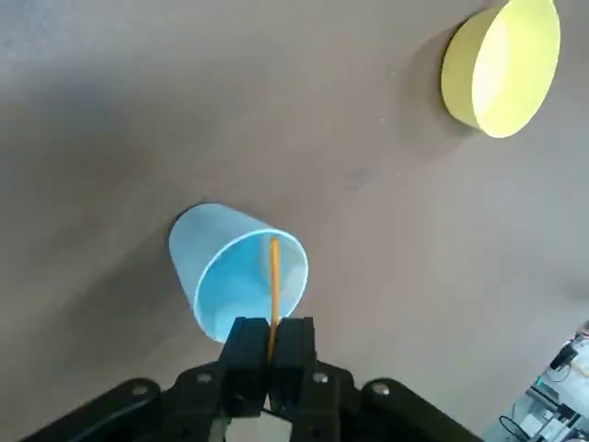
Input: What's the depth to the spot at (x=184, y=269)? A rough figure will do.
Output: 21 cm
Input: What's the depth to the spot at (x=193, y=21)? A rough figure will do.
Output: 22 cm
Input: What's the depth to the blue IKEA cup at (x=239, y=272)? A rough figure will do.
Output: 27 cm
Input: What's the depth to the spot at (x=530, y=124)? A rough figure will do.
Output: 43 cm
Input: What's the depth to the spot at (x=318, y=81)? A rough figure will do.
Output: 28 cm
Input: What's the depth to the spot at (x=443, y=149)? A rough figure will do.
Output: 37 cm
